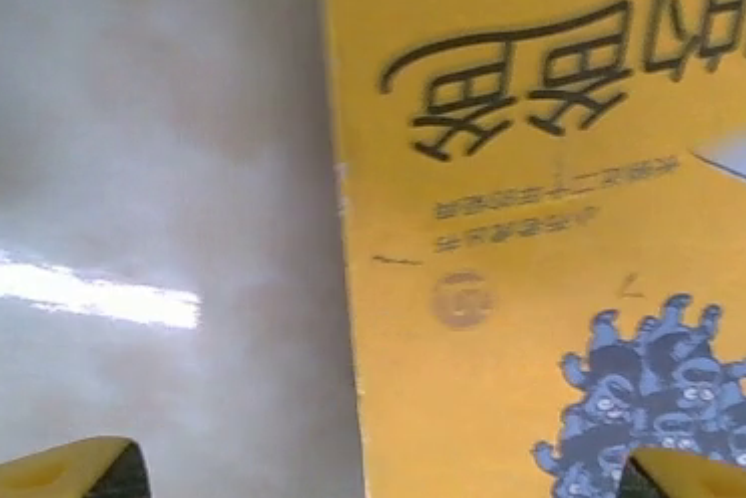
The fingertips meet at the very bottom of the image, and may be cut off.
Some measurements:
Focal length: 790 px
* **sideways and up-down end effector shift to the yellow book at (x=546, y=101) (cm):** right by 2.3, up by 3.5
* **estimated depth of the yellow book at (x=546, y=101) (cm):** 11.0
